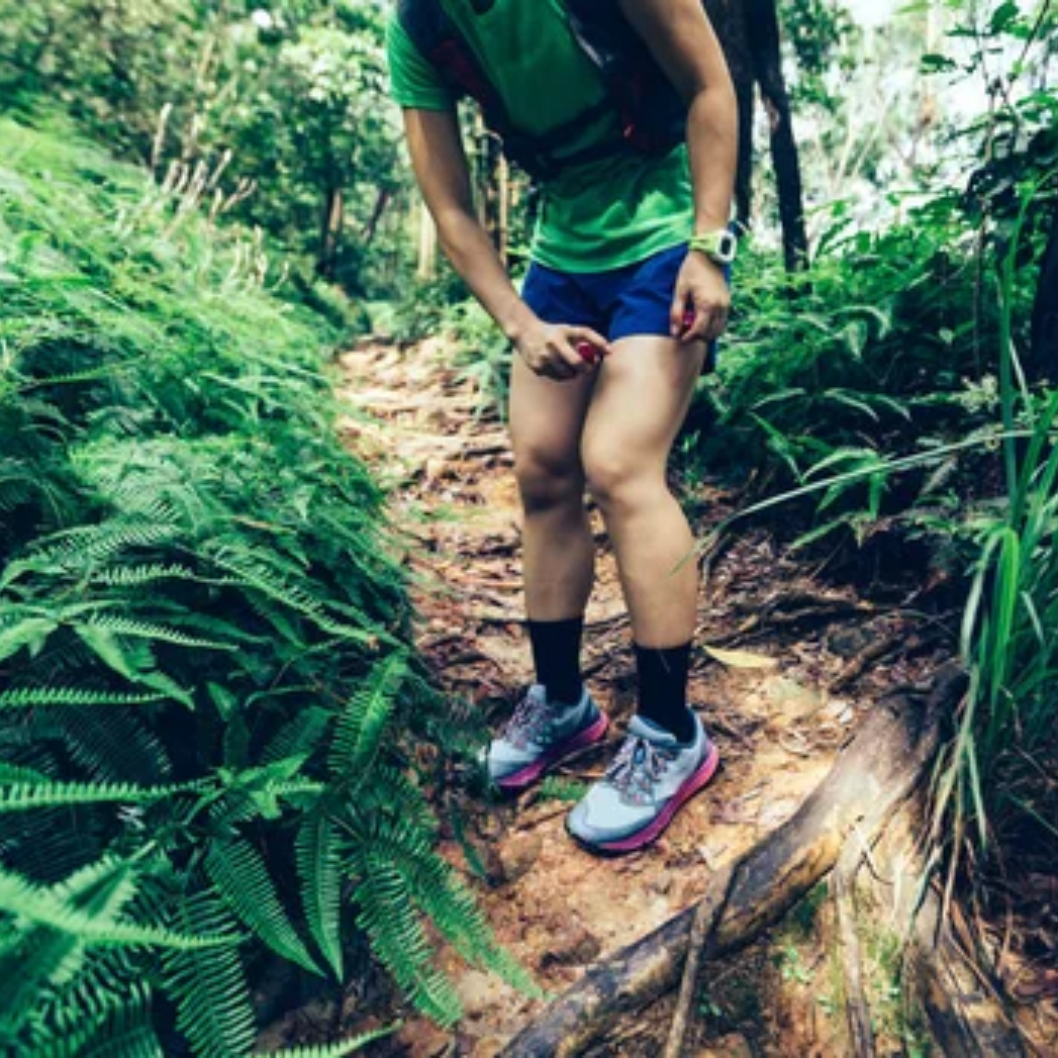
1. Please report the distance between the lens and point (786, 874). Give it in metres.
approx. 1.22 meters
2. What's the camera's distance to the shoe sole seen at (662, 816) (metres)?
approx. 1.41 meters
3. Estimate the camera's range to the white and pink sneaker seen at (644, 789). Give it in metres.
approx. 1.42 meters
